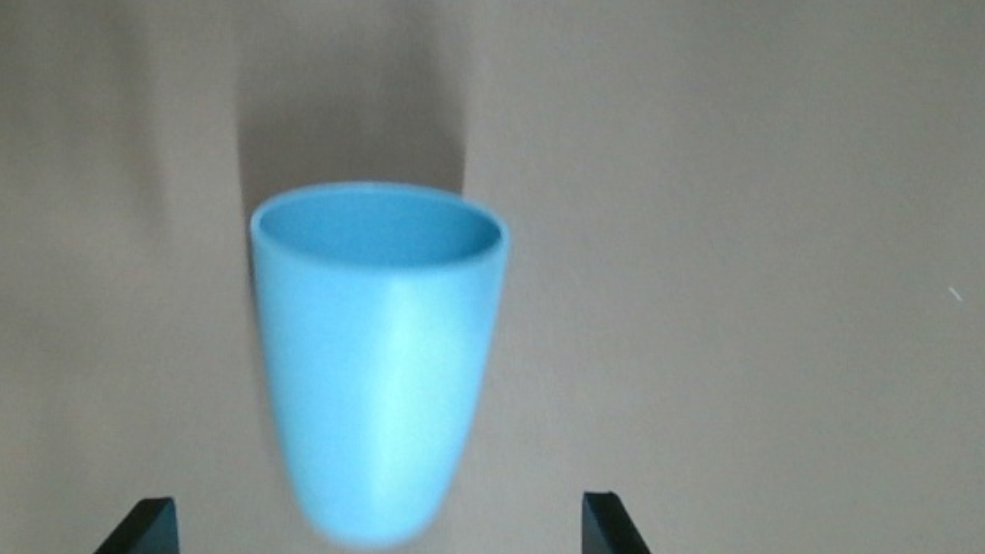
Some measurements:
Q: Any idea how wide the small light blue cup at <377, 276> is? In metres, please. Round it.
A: 0.07 metres
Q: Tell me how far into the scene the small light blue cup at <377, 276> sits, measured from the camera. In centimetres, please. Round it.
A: 19 centimetres
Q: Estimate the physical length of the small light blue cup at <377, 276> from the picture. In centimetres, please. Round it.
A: 13 centimetres
